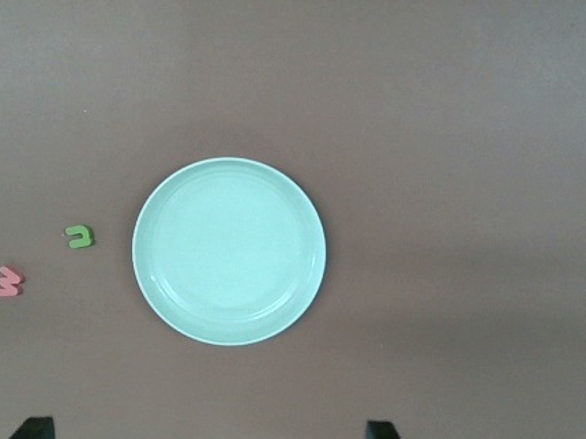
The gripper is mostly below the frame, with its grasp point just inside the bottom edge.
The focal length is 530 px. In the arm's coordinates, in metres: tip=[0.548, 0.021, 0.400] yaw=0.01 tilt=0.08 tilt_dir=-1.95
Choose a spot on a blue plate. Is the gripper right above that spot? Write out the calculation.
Blue plate: at (229, 239)
Spot straight below the gripper: (247, 225)
Gap right in the image ≈ -0.019 m
Gap up in the image ≈ -0.015 m
Image right, in the arm's axes = (cos(yaw), sin(yaw)) = (cos(0.01), sin(0.01)) = (1.000, 0.010)
Image up, in the arm's axes = (-sin(yaw), cos(yaw)) = (-0.010, 1.000)
Move = gap right · image right + gap up · image up = -0.019 · (1.000, 0.010) + (-0.015) · (-0.010, 1.000) = (-0.019, -0.015) m
New position = tip + move = (0.548, 0.021) + (-0.019, -0.015) = (0.529, 0.006) m
Length of the move = √((-0.019)² + (-0.015)²) = 0.024 m
Lined up (within 0.02 m)? 0.024 ≥ 0.02, so no
